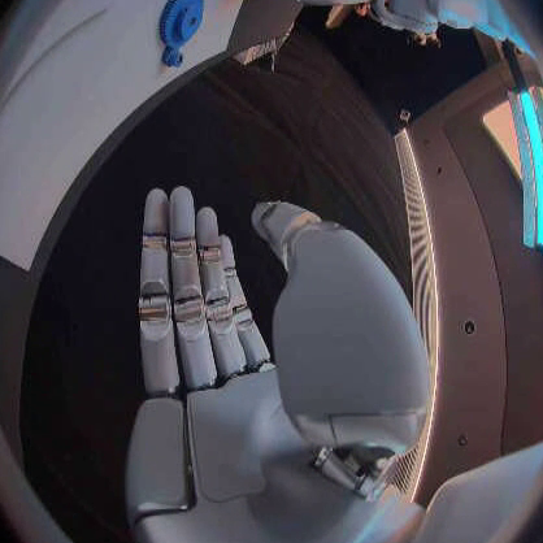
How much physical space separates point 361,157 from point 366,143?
10.60 inches

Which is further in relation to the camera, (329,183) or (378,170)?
(378,170)

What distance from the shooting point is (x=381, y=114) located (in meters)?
1.720

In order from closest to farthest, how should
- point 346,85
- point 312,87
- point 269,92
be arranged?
1. point 269,92
2. point 312,87
3. point 346,85

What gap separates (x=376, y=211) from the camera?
1093mm

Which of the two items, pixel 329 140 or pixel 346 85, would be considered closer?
pixel 329 140

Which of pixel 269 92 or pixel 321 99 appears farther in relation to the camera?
pixel 321 99

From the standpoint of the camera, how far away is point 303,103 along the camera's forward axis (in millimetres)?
912

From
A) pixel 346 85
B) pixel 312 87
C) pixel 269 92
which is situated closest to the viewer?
pixel 269 92

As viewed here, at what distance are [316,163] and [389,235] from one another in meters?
0.741

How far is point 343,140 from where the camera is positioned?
1.047 metres

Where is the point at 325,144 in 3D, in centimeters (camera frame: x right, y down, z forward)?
(32.8, -62.2, 93.8)

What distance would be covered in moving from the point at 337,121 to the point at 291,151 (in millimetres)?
621

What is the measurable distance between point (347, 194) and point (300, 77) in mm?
806

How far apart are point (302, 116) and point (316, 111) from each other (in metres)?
0.186

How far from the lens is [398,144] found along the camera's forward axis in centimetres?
171.4

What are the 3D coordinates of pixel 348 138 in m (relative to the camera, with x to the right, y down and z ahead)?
(0.578, -0.802, 1.095)

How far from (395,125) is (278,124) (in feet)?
7.148

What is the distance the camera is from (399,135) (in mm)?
1730

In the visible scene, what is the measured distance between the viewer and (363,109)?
1395mm

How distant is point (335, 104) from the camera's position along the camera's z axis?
1.117 metres

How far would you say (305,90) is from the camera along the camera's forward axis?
0.958 meters

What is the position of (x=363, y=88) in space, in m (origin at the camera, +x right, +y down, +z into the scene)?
(1.182, -1.907, 1.608)
